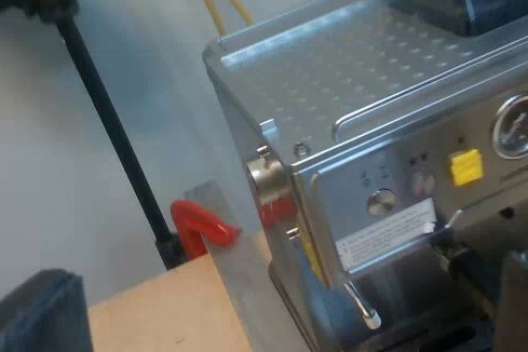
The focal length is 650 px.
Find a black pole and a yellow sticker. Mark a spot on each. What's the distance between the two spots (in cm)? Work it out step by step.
Black pole: pixel (113, 135), depth ~ 104.7 cm
Yellow sticker: pixel (466, 166), depth ~ 41.6 cm
Difference across the image ~ 38.0 cm
Depth difference = 104.7 - 41.6 = 63.1 cm
Distance = sqrt(difference across the image**2 + depth difference**2) = sqrt(38.0**2 + 63.1**2) = 73.7 cm
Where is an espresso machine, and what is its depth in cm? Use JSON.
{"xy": [394, 81], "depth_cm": 43.6}
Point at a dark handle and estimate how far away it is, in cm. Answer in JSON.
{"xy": [464, 267], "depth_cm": 45.9}
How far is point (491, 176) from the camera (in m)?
0.430
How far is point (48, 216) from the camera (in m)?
1.300
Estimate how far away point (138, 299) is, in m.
0.842
